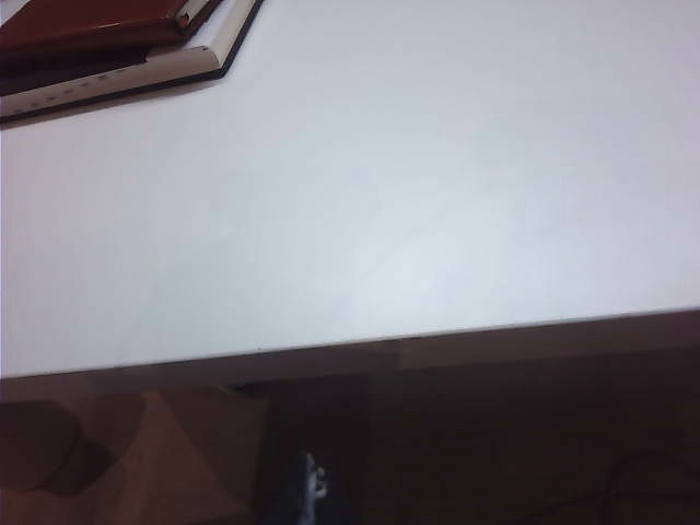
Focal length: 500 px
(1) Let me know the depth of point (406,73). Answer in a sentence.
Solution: Looking through the camera, point (406,73) is about 28.3 centimetres away.
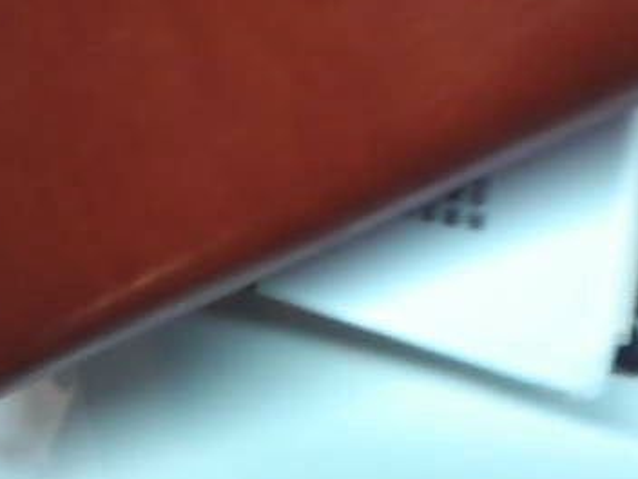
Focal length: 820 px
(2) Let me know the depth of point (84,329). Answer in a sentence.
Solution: Looking through the camera, point (84,329) is about 11.5 centimetres away.
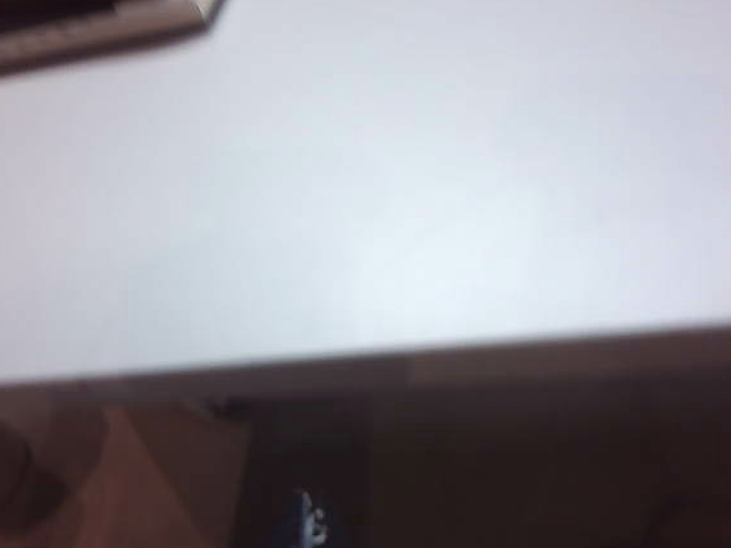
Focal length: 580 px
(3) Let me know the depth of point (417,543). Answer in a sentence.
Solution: Looking through the camera, point (417,543) is about 84.2 centimetres away.
